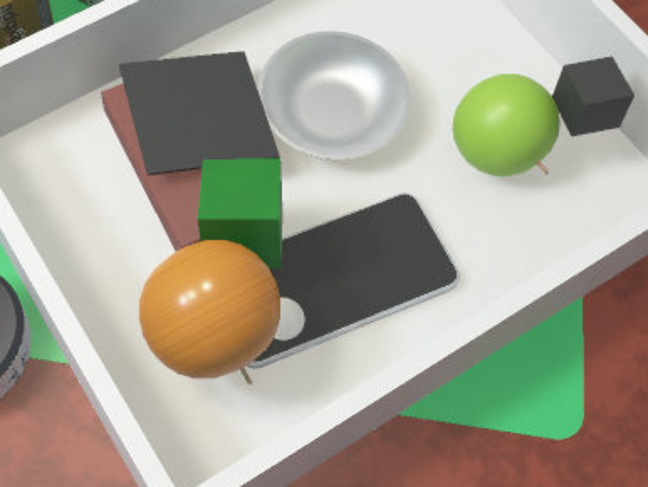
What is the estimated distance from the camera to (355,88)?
0.72 meters

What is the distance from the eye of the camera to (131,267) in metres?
0.66

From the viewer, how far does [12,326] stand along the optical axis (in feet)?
1.97

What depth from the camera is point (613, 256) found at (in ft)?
2.06

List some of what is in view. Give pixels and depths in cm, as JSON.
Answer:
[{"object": "tile", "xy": [197, 111], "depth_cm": 67.1}]
